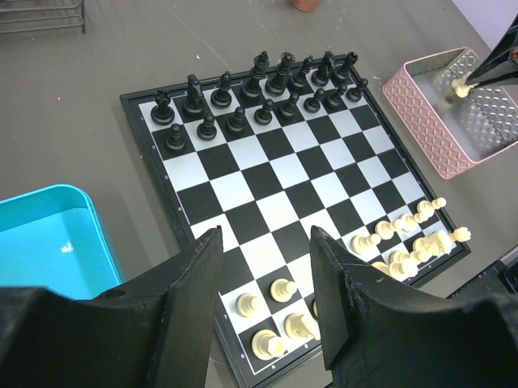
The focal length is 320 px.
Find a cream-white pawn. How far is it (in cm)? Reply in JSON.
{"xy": [269, 347], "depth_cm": 24.5}
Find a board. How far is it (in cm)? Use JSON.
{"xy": [335, 170], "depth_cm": 37.1}
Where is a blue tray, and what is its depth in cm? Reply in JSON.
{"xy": [57, 248], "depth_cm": 27.5}
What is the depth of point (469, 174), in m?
0.469
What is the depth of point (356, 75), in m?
0.444
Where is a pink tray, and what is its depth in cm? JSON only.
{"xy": [432, 119], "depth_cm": 42.5}
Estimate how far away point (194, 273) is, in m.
0.093
